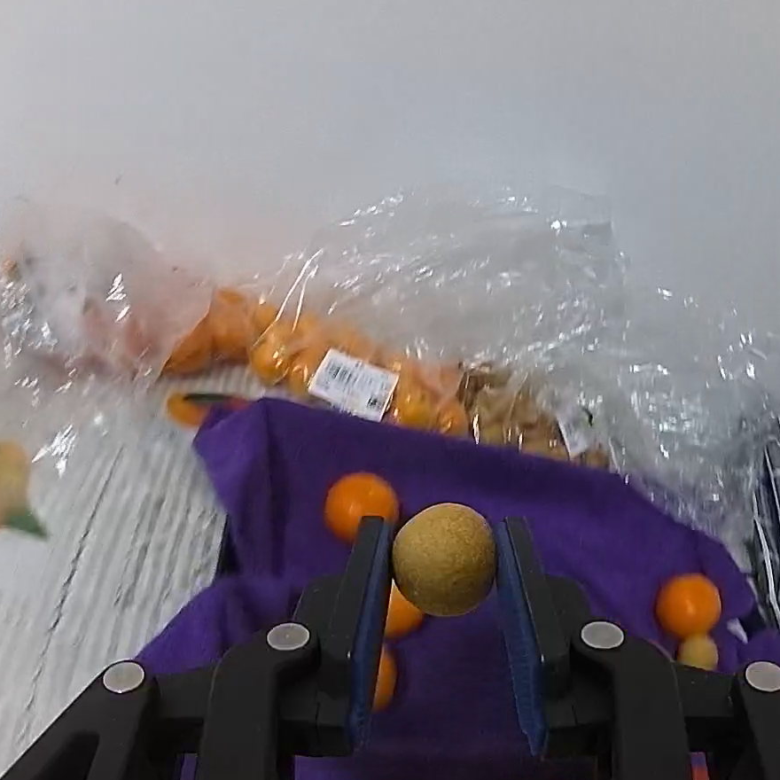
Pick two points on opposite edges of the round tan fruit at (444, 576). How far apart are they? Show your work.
True size ≈ 2.5 cm
Edge pixels: (444, 503), (444, 617)
Apparent size = 617 - 503 = 114 px
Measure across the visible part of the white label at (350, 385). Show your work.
True size ≈ 5.9 cm
Edge pixels: (316, 371), (390, 401)
Apparent size = √((390 - 316)² + (401 - 371)²) = 80 px
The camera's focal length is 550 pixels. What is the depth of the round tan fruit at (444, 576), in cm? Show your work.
Distance from the camera = focal length · true size / apparent size = 550 · 2.5 / 114 = 12.1 cm
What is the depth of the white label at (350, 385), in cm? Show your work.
Distance from the camera = focal length · true size / apparent size = 550 · 5.9 / 80 = 40.6 cm
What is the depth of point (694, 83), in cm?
42.2
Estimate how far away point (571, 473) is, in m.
0.372
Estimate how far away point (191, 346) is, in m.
0.353
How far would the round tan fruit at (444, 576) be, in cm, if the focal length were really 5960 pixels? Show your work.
Distance from the camera = focal length · true size / apparent size = 5960 · 2.5 / 114 = 130.7 cm
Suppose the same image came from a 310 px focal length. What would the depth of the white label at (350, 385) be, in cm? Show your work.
Distance from the camera = focal length · true size / apparent size = 310 · 5.9 / 80 = 22.9 cm
